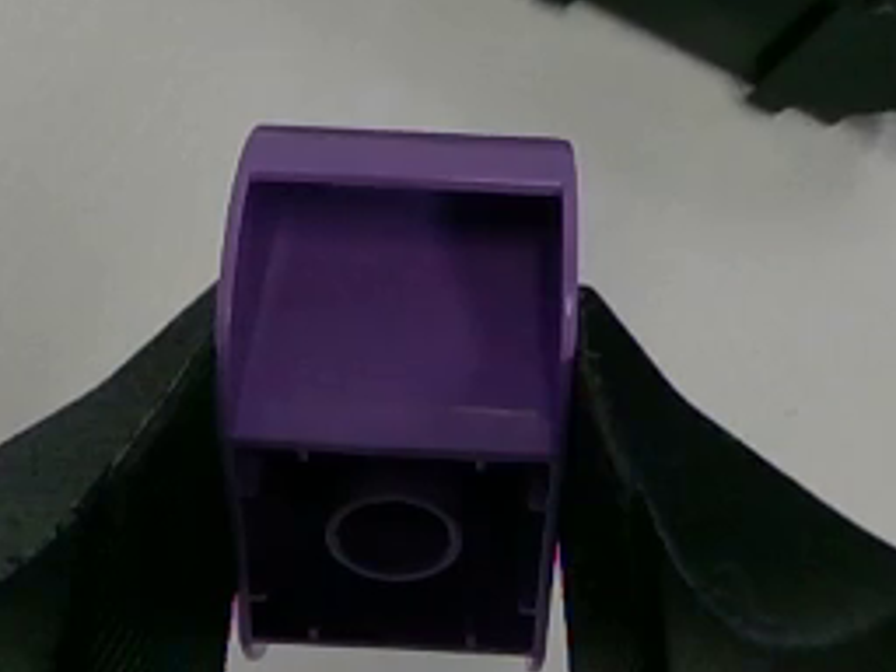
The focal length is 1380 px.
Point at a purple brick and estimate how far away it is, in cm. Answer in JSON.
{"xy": [397, 302], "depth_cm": 13.6}
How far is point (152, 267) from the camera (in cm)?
42.4
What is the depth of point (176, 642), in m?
0.105
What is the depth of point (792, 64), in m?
0.497
